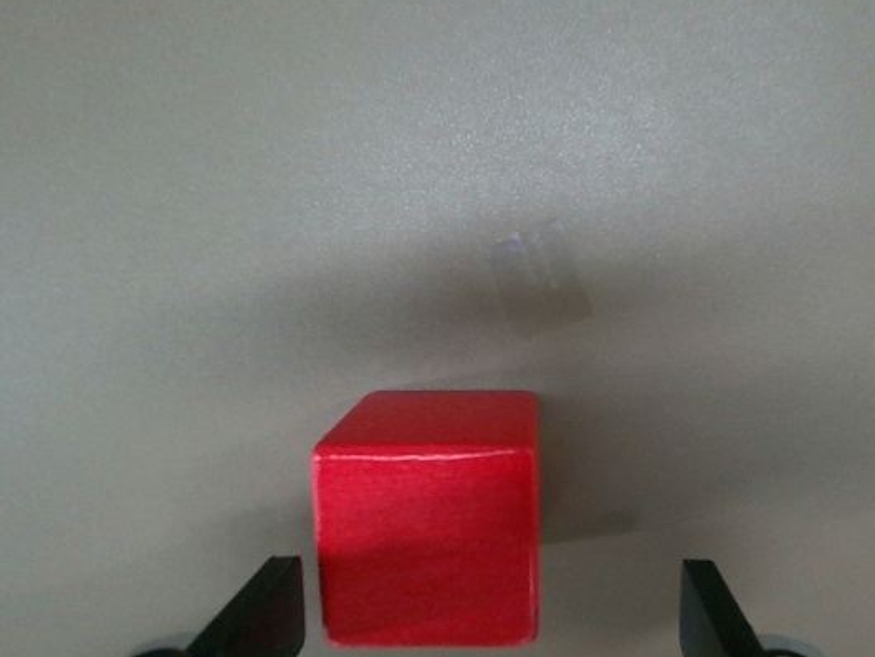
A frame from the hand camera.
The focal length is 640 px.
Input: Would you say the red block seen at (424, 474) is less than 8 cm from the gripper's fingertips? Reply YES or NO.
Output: YES
